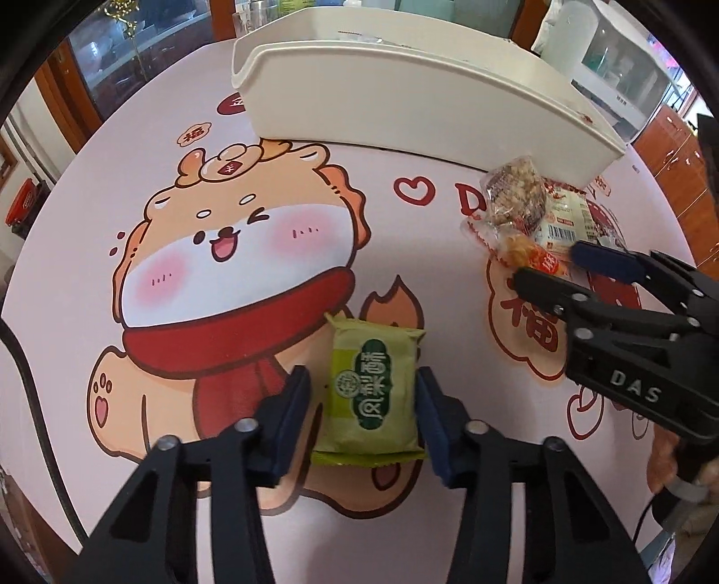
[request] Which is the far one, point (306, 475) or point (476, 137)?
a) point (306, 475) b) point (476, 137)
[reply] b
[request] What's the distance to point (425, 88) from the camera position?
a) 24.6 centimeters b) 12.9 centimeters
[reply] b
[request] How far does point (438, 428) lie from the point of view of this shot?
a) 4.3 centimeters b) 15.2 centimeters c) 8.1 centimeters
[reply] c
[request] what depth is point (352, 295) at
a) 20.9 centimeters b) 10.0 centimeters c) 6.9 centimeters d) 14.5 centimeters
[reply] d
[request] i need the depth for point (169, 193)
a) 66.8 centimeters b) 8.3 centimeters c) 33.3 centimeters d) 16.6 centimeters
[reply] d
